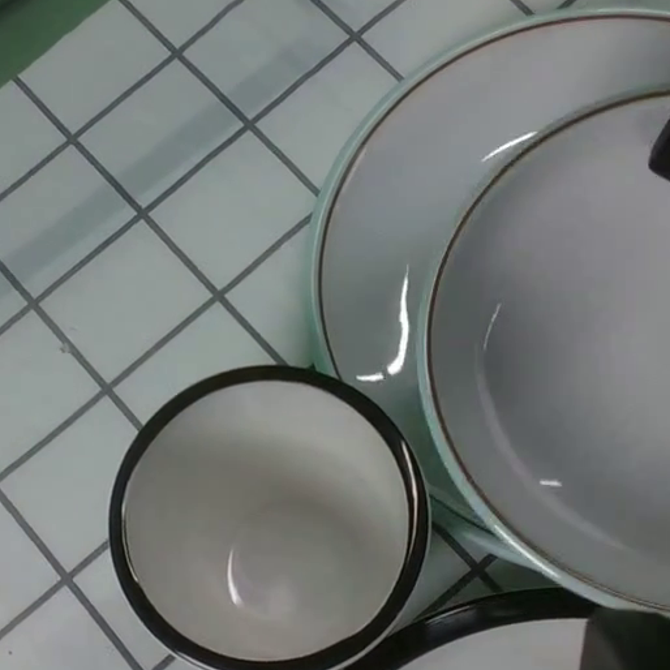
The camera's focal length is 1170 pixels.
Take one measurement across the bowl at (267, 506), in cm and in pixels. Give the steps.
True size ≈ 7.5 cm
Edge pixels: (110, 523), (428, 523)
Size in the image = 428 - 110 = 318 px
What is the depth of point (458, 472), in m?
0.309
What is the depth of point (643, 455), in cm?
33.9
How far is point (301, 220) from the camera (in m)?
0.383
